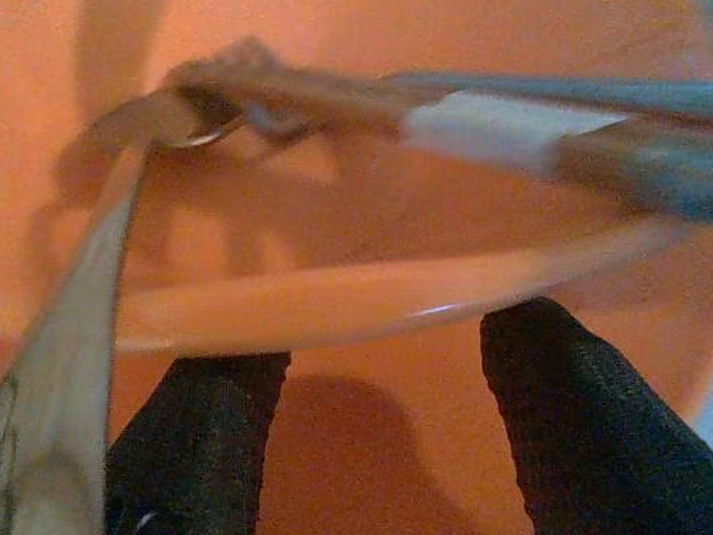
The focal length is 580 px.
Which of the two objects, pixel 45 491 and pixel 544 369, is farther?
pixel 544 369

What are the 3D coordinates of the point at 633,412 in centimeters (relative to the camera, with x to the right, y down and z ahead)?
(3.2, 1.7, 6.6)

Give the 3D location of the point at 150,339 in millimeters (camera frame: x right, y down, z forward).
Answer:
(-24, 9, 67)

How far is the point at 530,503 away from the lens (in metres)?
0.076

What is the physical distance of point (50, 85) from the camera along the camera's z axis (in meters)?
0.133

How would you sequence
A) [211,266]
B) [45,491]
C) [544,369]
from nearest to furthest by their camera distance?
[45,491]
[544,369]
[211,266]

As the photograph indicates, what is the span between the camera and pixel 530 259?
67 millimetres

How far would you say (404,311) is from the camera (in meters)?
0.065

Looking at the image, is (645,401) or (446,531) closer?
(645,401)

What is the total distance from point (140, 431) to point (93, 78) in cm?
11.1

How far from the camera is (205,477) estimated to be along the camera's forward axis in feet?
0.200

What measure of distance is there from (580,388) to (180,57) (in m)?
0.135

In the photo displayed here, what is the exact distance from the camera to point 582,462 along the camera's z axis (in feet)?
0.223

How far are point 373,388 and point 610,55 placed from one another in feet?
0.380

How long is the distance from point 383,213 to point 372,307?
90 mm

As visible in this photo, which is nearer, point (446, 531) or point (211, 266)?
point (446, 531)

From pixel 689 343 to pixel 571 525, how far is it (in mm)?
66

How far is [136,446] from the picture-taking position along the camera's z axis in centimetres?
6.2

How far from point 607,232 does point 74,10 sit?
0.135m

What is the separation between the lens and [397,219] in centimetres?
15.0

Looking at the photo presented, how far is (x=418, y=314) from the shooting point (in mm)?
65

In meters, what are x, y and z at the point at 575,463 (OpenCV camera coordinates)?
(0.026, 0.024, 0.069)

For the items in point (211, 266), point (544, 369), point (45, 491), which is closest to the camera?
point (45, 491)
